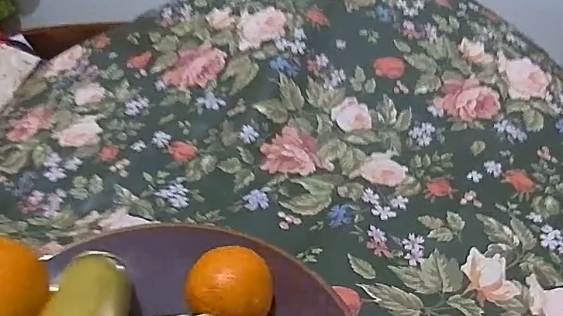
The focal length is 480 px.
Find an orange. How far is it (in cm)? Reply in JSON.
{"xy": [232, 279], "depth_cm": 19.0}
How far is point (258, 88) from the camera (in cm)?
39.2
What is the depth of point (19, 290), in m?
0.176
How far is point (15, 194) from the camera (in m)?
0.358
